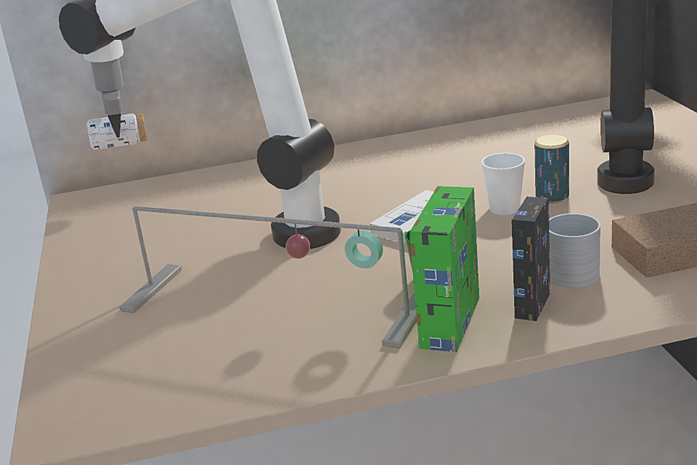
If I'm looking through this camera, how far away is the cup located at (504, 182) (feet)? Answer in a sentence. Its depth is about 6.0 feet.
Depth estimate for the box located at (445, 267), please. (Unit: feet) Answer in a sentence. The depth is 4.6 feet.
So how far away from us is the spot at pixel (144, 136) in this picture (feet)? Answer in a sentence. I'd estimate 6.7 feet.
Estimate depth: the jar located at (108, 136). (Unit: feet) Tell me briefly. Looks like 6.6 feet.
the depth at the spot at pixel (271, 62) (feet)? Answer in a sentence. It's 5.6 feet away.
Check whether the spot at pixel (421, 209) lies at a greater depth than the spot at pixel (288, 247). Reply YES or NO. YES
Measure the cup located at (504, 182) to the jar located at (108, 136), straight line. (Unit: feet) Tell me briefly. Approximately 2.7 feet.
